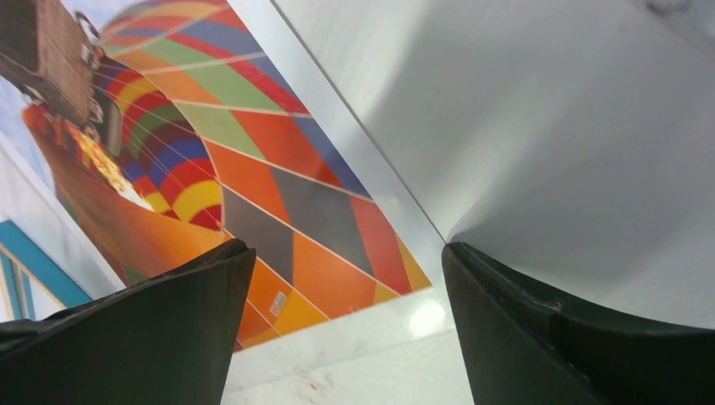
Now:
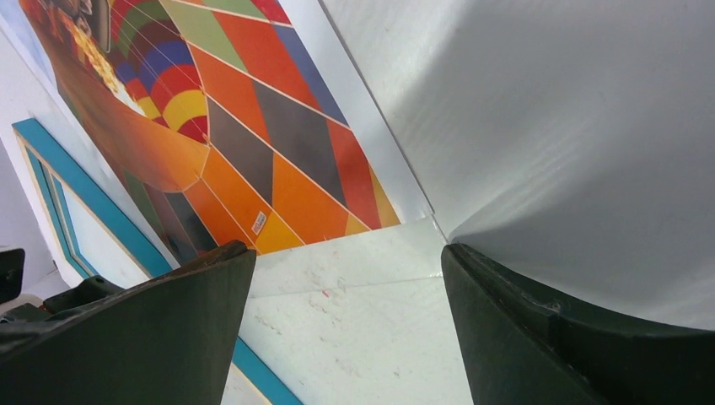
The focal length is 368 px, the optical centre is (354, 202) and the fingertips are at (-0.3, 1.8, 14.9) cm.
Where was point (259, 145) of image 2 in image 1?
[278, 227]
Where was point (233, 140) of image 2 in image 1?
[250, 224]
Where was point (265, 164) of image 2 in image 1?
[284, 244]
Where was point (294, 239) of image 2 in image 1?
[317, 315]
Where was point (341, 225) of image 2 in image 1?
[368, 295]
